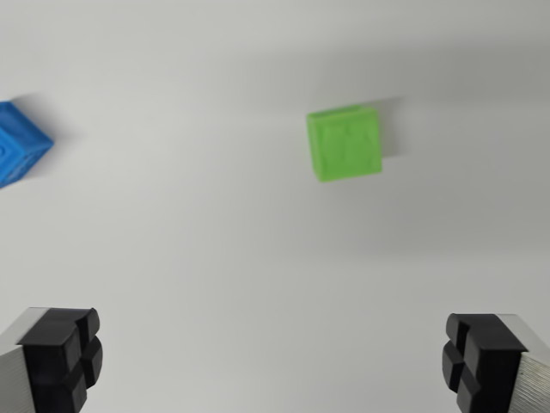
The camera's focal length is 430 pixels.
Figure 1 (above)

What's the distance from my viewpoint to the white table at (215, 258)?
about 17.4 inches
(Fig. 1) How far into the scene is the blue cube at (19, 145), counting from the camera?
about 14.1 inches
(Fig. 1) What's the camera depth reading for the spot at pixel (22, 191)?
about 16.5 inches
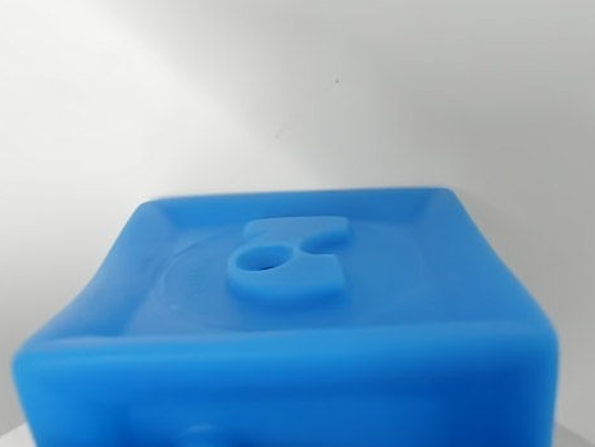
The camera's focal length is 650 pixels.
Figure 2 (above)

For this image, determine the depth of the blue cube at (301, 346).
about 2.7 inches
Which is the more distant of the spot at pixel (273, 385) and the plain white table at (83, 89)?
the plain white table at (83, 89)
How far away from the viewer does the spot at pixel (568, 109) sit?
about 4.3 inches
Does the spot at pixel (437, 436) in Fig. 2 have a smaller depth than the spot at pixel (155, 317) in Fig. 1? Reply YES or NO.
YES
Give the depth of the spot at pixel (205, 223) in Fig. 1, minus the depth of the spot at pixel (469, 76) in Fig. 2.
12.8 inches
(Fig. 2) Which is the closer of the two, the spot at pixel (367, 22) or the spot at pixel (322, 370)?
the spot at pixel (322, 370)
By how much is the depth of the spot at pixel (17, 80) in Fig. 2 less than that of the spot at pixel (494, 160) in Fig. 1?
12.4 inches
